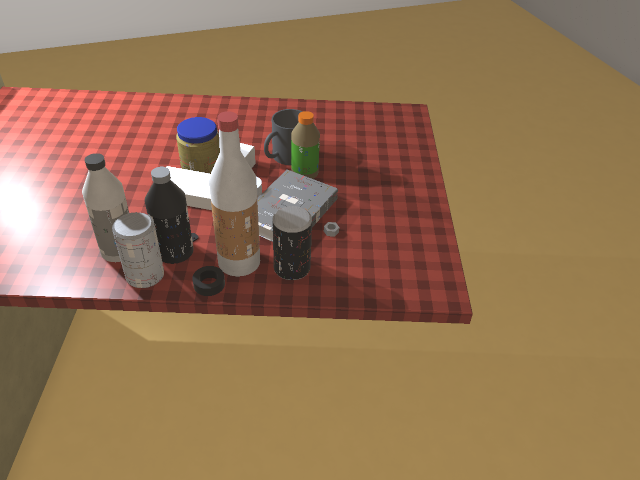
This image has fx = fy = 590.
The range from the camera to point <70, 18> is 133.1 in.
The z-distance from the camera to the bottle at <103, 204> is 38.3 in.
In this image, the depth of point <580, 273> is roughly 88.5 in.
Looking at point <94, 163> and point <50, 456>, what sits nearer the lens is point <94, 163>.
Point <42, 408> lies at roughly 69.1 in from the camera.
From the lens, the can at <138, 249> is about 37.6 in away.
